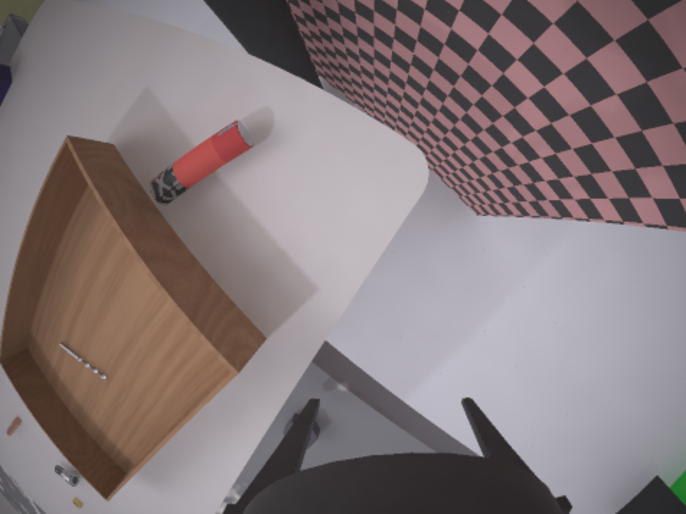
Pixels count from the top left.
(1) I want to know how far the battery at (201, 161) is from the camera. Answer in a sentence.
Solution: The image puts the battery at (201, 161) at a depth of 122 mm.
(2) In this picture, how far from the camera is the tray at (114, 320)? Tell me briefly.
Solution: The scene depth at the tray at (114, 320) is 150 mm.
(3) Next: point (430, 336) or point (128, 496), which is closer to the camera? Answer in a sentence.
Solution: When point (430, 336) and point (128, 496) are compared by distance to the camera, the closer is point (128, 496).
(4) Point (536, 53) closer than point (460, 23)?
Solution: Yes.
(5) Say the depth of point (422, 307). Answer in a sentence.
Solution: Relative to the camera, point (422, 307) sits at a depth of 845 mm.
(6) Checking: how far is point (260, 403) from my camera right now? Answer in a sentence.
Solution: Seen from the camera, point (260, 403) lies at a depth of 150 mm.
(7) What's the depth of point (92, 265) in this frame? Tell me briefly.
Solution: Looking through the camera, point (92, 265) is about 147 mm away.
